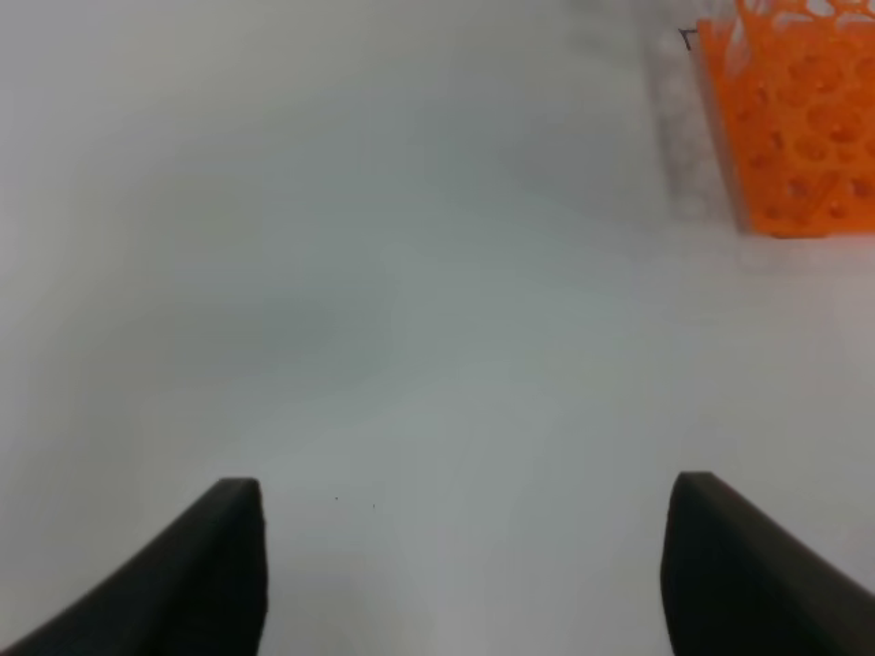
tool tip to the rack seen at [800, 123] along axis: 33.4 centimeters.
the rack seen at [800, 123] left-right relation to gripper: Right.
